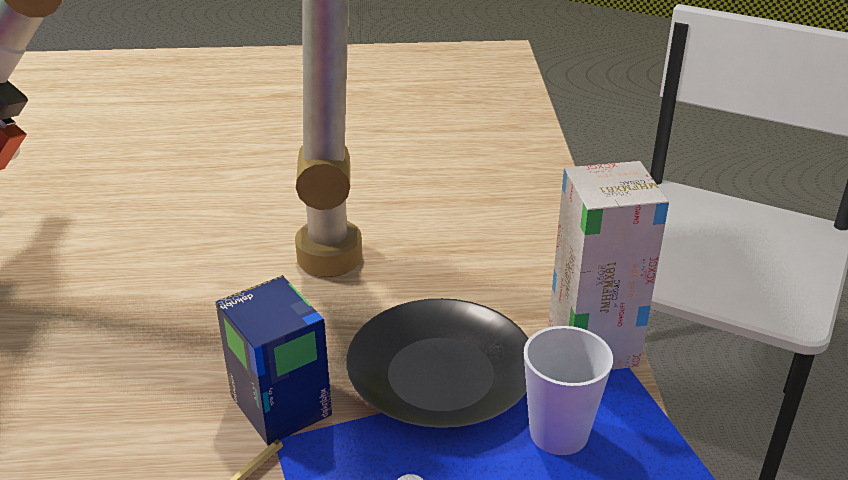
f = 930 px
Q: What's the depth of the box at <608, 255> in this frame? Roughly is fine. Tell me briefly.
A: It's 32 inches away.
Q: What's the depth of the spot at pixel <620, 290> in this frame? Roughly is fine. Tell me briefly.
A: It's 33 inches away.
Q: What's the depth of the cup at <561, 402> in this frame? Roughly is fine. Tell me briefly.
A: It's 30 inches away.
